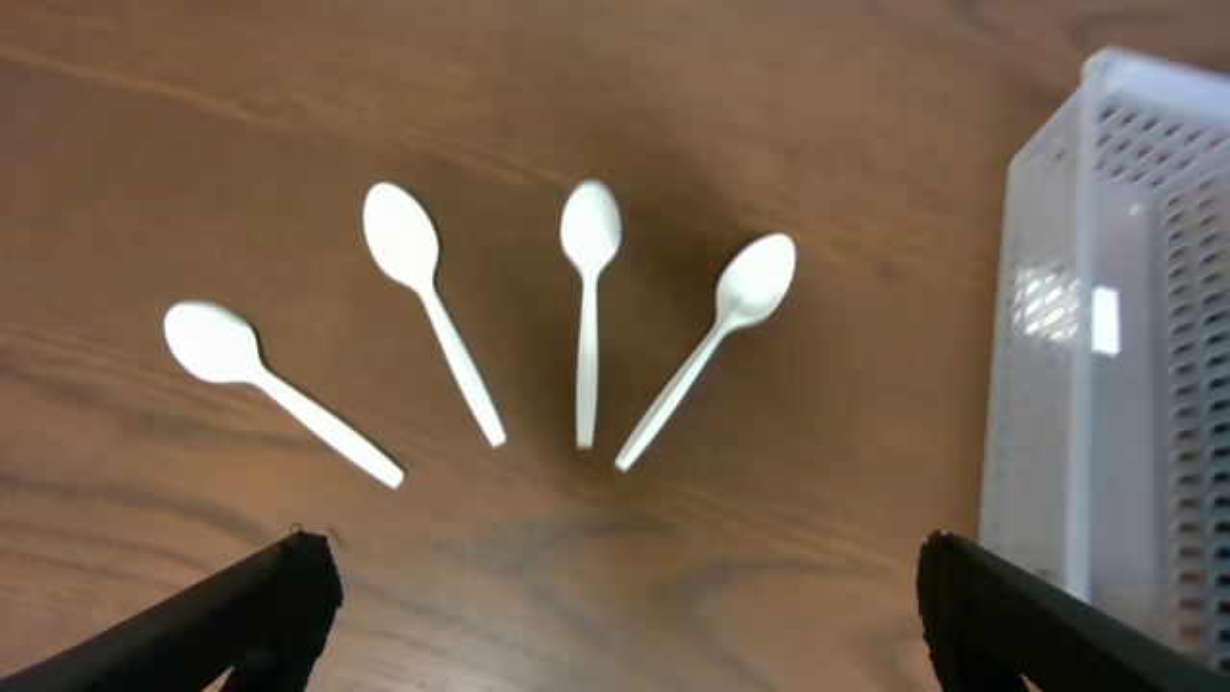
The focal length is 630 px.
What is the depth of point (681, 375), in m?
0.362
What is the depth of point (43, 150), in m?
0.378
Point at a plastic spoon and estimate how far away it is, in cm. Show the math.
Pixel: (398, 229)
Edges: (375, 185), (503, 441)
Apparent size = √((503 - 375)² + (441 - 185)²) = 286 px
Actual size ≈ 17.2 cm
Depth = focal length · actual size / apparent size = 630 · 17.2 / 286 = 37.9 cm
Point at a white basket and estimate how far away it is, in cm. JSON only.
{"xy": [1107, 416], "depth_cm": 37.4}
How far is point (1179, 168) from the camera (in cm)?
39.2
